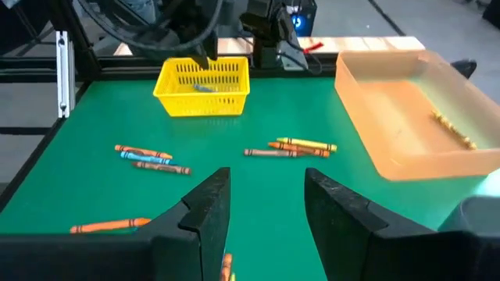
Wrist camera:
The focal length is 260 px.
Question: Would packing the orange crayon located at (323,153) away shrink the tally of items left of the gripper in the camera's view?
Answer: no

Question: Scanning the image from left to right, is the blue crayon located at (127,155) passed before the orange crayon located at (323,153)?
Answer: yes

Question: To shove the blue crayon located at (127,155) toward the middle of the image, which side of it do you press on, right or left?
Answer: left

